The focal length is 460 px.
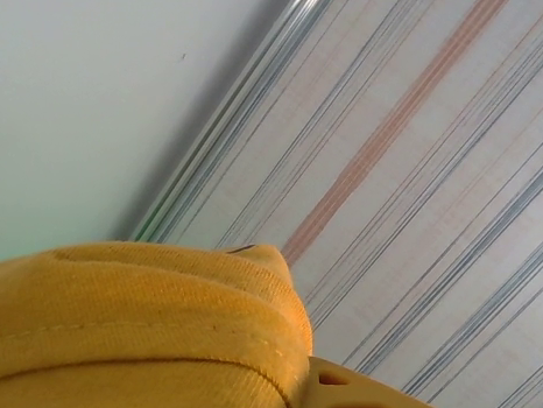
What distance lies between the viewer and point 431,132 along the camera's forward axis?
2.337 feet

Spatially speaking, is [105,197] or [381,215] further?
[105,197]

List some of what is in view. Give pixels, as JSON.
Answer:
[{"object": "cloth", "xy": [100, 333]}]

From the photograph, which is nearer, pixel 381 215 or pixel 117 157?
pixel 381 215

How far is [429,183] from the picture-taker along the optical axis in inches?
28.11

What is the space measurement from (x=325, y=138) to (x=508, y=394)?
49.4cm

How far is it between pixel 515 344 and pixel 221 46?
684 mm

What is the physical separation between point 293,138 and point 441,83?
0.258 metres

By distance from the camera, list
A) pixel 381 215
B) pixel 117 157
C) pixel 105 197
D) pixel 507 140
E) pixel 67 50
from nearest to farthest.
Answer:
pixel 67 50 → pixel 507 140 → pixel 381 215 → pixel 117 157 → pixel 105 197

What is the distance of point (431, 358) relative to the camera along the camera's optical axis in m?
0.712

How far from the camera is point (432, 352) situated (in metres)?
0.711

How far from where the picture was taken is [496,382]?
67.3cm

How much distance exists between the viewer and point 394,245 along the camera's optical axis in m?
0.736

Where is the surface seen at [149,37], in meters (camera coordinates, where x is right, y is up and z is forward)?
(-0.179, 0.244, 0.676)

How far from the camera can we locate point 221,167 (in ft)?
2.820

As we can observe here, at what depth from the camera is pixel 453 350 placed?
27.52 inches

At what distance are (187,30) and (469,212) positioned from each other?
52.4cm

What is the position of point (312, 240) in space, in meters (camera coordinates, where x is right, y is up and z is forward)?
(0.072, -0.064, 0.792)
